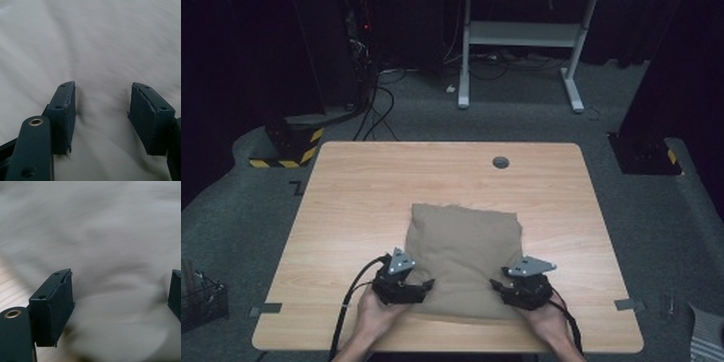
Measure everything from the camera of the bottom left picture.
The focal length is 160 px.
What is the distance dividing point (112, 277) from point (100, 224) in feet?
0.194

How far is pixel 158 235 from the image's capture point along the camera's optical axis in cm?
12.3

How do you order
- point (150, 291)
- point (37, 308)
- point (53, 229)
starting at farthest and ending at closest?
point (53, 229), point (150, 291), point (37, 308)

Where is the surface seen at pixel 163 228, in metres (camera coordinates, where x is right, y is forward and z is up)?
(0.059, 0.128, 0.035)

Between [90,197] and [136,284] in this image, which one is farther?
[90,197]

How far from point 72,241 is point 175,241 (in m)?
0.080

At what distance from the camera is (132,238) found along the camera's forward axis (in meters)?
0.121

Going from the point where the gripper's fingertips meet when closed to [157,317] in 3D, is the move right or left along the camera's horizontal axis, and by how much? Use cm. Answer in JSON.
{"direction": "right", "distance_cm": 1.8}

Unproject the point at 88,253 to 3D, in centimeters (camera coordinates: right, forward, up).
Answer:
(-0.1, 11.2, 1.3)

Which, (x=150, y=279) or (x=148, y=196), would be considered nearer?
(x=150, y=279)

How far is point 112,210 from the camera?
0.492ft

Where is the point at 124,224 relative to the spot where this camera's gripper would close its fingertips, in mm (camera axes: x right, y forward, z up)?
(8, 20, 46)

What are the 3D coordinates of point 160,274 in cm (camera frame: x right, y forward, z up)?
(4.5, 10.1, -0.2)

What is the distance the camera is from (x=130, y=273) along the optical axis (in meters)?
0.102

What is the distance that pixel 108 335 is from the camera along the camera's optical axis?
86 mm

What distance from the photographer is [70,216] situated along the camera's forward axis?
146 mm

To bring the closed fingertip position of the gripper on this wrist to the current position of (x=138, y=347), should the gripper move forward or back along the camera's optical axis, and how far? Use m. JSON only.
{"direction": "back", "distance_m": 0.031}

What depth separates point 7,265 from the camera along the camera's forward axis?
0.423ft

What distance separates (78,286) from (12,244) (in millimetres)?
74

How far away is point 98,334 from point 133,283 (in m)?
0.036

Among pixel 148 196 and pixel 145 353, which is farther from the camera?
pixel 148 196

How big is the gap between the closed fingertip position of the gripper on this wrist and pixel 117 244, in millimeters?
27

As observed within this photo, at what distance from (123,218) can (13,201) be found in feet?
0.352

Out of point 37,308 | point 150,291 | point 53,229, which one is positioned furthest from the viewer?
point 53,229

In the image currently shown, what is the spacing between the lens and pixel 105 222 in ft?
0.467

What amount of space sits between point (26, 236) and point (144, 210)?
10.6 cm

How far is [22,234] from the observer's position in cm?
14.3
